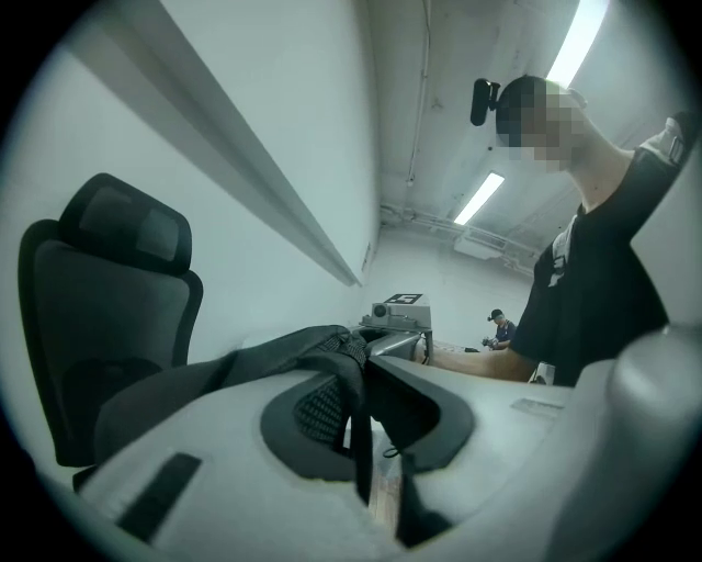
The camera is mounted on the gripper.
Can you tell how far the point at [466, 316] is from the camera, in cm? Approximately 339.8 centimetres.
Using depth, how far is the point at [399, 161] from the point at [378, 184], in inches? Approximately 21.4 inches.
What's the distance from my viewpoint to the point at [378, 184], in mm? Approximately 2573 millimetres.
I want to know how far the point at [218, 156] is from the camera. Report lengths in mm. Approximately 415 millimetres.
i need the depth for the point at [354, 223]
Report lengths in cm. Approximately 180.8 centimetres.
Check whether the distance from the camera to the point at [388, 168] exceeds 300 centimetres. No.
